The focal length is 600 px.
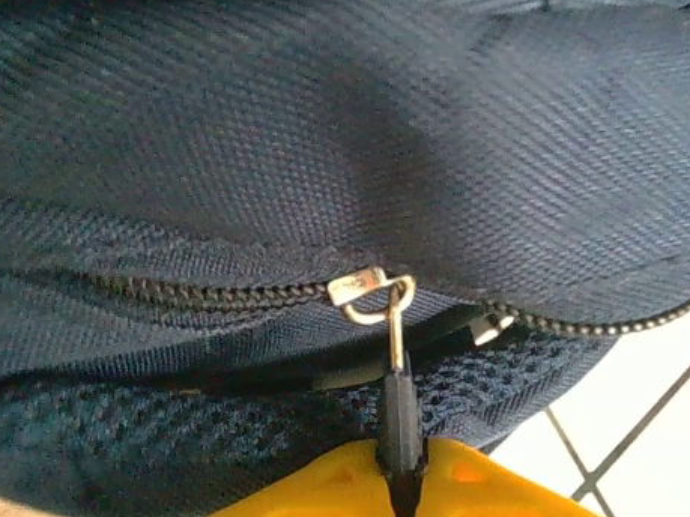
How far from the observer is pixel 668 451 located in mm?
178

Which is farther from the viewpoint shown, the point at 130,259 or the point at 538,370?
the point at 538,370

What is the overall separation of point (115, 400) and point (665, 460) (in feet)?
0.54

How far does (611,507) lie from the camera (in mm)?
166

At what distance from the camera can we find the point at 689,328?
0.19m

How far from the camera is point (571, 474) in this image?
16.4 centimetres

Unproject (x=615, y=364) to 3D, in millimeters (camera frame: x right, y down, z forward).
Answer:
(84, 33, 178)

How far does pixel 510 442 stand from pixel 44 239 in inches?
5.19

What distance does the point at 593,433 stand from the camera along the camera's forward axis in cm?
16.9

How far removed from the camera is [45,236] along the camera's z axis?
0.07 meters

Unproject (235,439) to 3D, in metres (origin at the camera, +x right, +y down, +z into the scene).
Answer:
(-0.016, 0.026, 0.087)

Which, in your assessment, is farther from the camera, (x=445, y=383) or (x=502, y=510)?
(x=445, y=383)

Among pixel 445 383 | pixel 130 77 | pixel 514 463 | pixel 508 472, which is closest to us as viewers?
pixel 130 77

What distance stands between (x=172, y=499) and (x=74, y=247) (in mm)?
42

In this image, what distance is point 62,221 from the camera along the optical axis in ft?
0.21

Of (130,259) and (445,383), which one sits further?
(445,383)

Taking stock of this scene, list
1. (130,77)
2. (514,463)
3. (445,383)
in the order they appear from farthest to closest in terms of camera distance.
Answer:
(514,463) > (445,383) > (130,77)

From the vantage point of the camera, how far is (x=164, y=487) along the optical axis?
0.09 meters

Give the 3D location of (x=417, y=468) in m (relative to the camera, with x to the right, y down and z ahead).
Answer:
(0.010, 0.029, 0.081)

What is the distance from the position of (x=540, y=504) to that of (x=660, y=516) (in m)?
0.13

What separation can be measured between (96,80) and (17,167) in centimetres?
1.3

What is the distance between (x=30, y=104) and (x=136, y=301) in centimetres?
2.8

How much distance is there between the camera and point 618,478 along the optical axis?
0.555 ft
